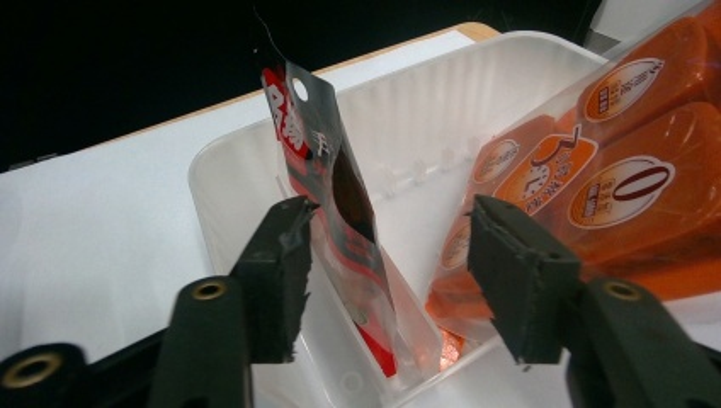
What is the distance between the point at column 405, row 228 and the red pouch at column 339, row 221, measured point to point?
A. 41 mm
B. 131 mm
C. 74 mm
B. 131 mm
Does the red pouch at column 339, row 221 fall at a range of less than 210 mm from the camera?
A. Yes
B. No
A. Yes
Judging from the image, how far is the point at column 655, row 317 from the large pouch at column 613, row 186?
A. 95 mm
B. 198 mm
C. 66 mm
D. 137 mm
A. 95 mm
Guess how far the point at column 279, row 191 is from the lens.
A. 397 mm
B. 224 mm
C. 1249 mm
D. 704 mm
B. 224 mm
